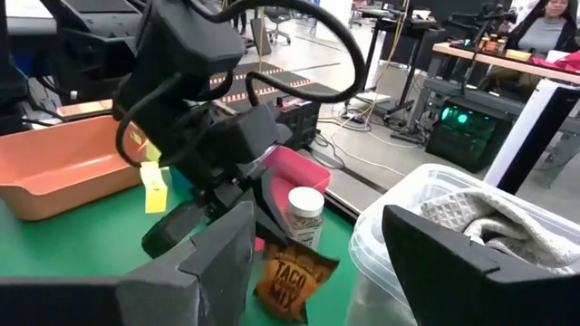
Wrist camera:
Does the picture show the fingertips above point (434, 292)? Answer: yes
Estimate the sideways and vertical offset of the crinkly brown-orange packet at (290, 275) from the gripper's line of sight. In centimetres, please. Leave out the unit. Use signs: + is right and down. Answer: -1.6, 15.9
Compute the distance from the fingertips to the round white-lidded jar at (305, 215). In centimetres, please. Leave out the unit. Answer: 25.1
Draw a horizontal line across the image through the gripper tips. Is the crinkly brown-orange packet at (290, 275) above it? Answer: no
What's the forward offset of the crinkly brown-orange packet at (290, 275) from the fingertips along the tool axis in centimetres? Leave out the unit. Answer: 14.9
